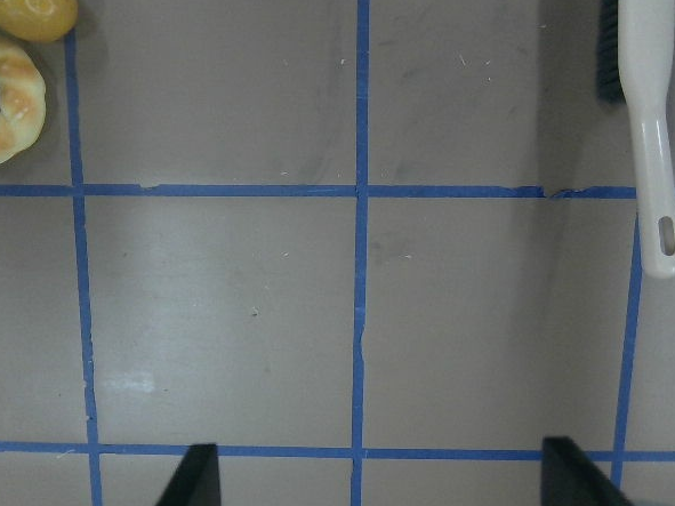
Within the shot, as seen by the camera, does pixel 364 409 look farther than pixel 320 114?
Yes

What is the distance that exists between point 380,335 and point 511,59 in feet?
0.838

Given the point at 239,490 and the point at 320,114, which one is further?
the point at 239,490

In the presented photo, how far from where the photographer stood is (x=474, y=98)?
0.441m

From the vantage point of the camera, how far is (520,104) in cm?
44.0

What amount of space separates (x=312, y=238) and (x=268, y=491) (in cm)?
24.5

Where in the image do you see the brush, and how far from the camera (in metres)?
(649, 111), 0.385 metres

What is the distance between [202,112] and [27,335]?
257mm

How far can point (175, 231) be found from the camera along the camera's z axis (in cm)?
46.1

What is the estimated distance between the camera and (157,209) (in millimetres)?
459

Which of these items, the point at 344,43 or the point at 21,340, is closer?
the point at 344,43

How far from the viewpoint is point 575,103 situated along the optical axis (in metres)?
0.440

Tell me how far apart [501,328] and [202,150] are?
0.302 meters

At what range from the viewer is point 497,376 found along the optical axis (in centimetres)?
47.5

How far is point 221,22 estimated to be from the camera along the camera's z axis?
0.435 metres

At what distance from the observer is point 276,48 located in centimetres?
43.7

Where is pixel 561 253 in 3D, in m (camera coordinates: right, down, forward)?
(0.193, 0.000, 0.458)

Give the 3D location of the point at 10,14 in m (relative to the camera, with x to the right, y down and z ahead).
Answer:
(-0.248, -0.181, 0.402)
